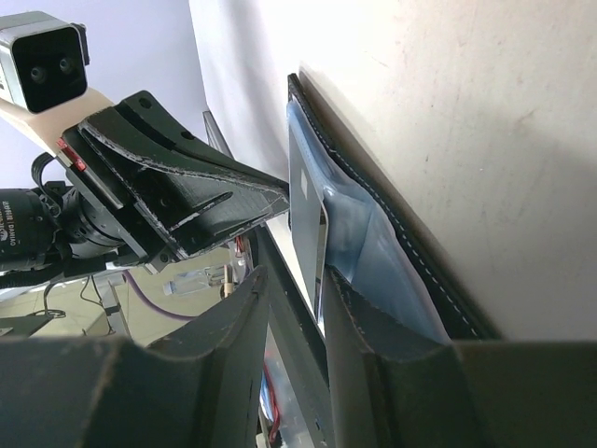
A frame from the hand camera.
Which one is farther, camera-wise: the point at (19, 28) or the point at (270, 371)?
the point at (270, 371)
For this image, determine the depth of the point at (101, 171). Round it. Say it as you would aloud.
twenty centimetres
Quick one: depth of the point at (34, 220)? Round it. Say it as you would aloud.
twenty-four centimetres
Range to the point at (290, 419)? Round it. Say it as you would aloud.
forty-nine centimetres
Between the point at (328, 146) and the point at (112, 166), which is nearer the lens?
the point at (328, 146)
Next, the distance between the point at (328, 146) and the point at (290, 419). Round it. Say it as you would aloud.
forty-six centimetres
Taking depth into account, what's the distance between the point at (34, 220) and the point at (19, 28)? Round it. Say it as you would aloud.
twelve centimetres
